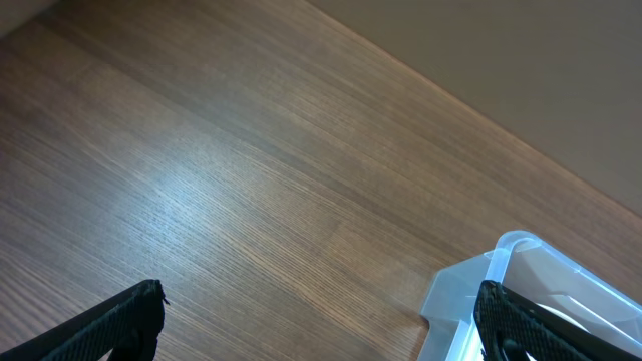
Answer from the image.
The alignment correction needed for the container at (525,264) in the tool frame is 19.1 centimetres to the right and 13.1 centimetres down.
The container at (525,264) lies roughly 28.6 centimetres from the fingertips.
